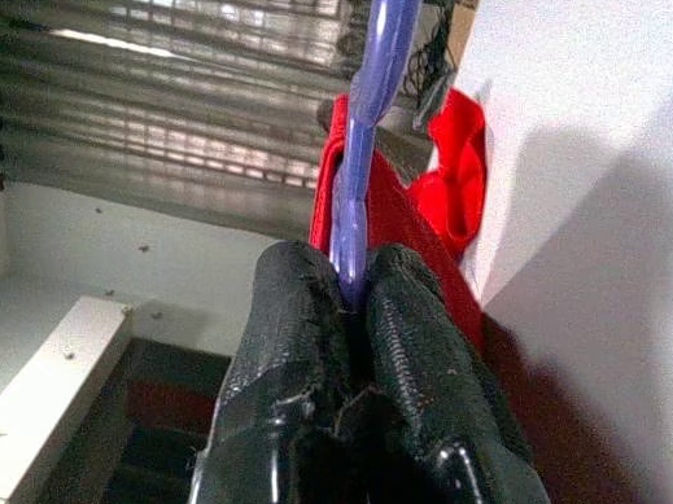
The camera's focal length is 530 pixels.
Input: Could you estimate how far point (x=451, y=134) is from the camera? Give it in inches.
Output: 19.0 in
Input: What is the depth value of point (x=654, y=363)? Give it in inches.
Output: 7.2 in
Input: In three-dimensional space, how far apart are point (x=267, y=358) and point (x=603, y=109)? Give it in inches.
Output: 9.6 in
